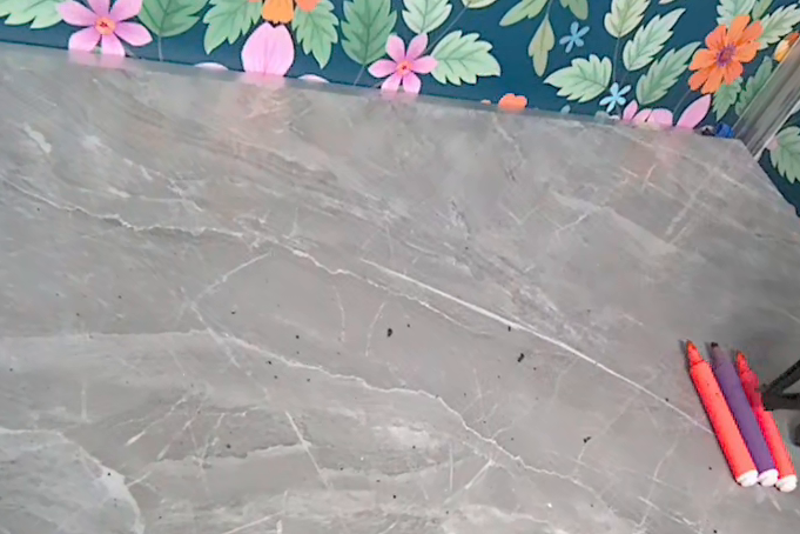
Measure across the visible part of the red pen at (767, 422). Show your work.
Actual size ≈ 12.1 cm
Edges: (743, 353), (791, 491)
Size in pixels = sqrt((791 - 743)^2 + (491 - 353)^2) = 146 px
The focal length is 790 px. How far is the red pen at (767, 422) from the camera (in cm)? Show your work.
Depth = focal length * actual size / size in pixels = 790 * 12.1 / 146 = 65.5 cm
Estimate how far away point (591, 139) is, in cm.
76.8
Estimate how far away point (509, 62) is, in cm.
73.3
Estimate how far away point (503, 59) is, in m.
0.73
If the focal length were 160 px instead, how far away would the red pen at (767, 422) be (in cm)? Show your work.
Depth = focal length * actual size / size in pixels = 160 * 12.1 / 146 = 13.3 cm
